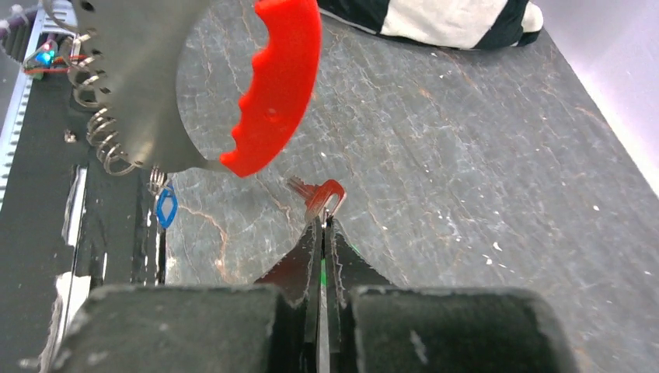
Operator: Is the spot at (494, 135) nearer to the camera than the spot at (208, 93), or the other way round?
Robot: spot at (208, 93)
Operator: Which one is closer to the lens, the spot at (548, 83) or the spot at (71, 237), in this image?
Robot: spot at (71, 237)
Operator: What's the distance from my viewpoint to the spot at (370, 256)? (Unit: centimetres)
Robot: 33.6
Operator: Looking at this photo, what's the depth of the spot at (434, 36)? (Unit: centimetres)
Robot: 50.0
Operator: Taking depth into account, what's the distance between the spot at (71, 237) and the spot at (434, 36)? (Unit: centimetres)
Robot: 50.9
Operator: The spot at (40, 168) is how far from the camera? (Unit: centimetres)
Robot: 28.3
Operator: Distance from the spot at (208, 93) to the spot at (40, 168)? (Unit: centimetres)
Robot: 16.9
Operator: Can you estimate how far the spot at (370, 256) is from the spot at (548, 83)? (Unit: centimetres)
Robot: 49.5
